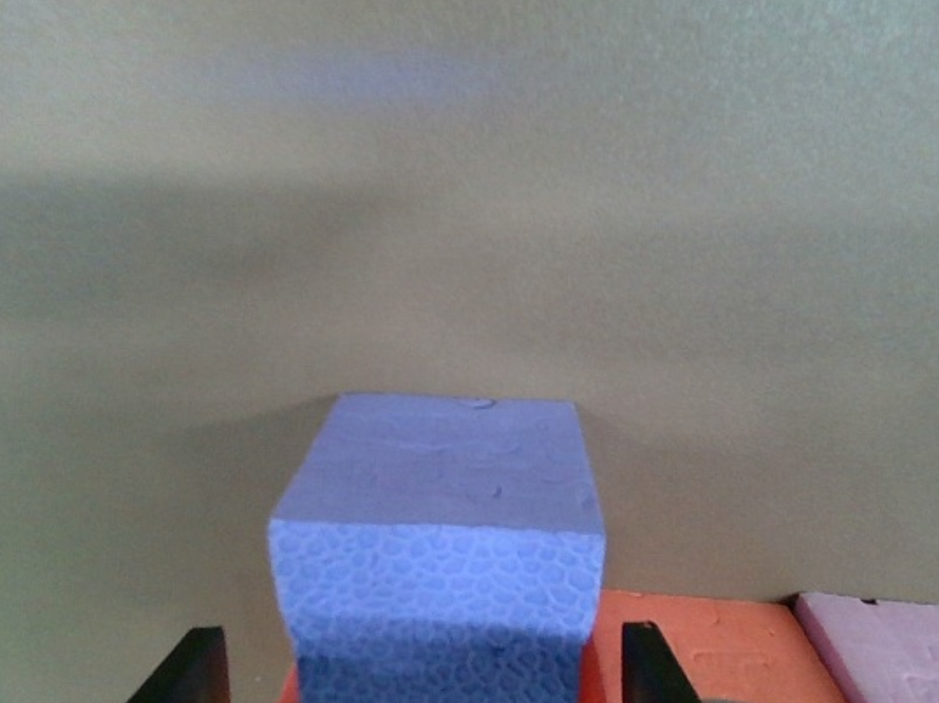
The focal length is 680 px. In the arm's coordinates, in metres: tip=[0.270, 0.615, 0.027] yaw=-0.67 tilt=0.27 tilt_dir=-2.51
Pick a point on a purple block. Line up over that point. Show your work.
Purple block: at (931, 677)
Where the gripper would land: (426, 633)
Error right in the image ≈ 0.124 m
Error up in the image ≈ -0.013 m
Image right, in the arm's axes = (cos(yaw), sin(yaw)) = (cos(-0.67), sin(-0.67)) = (0.784, -0.621)
Image up, in the arm's axes = (-sin(yaw), cos(yaw)) = (0.621, 0.784)
Move = error right · image right + error up · image up = 0.124 · (0.784, -0.621) + (-0.013) · (0.621, 0.784) = (0.089, -0.087) m
Goal = tip + move = (0.270, 0.615) + (0.089, -0.087) = (0.359, 0.528) m
Distance to move = √(0.089² + (-0.087)²) = 0.124 m
Lined up before the move (within 0.02 m)? 0.124 ≥ 0.02, so no
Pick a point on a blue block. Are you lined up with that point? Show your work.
Blue block: at (438, 541)
Where the gripper would land: (426, 633)
Error right in the image ≈ 0.008 m
Error up in the image ≈ 0.047 m
Image right, in the arm's axes = (cos(yaw), sin(yaw)) = (cos(-0.67), sin(-0.67)) = (0.784, -0.621)
Image up, in the arm's axes = (-sin(yaw), cos(yaw)) = (0.621, 0.784)
Move = error right · image right + error up · image up = 0.008 · (0.784, -0.621) + 0.047 · (0.621, 0.784) = (0.035, 0.032) m
Goal = tip + move = (0.270, 0.615) + (0.035, 0.032) = (0.305, 0.647) m
Distance to move = √(0.035² + 0.032²) = 0.047 m
Lined up (within 0.02 m)? 0.047 ≥ 0.02, so no
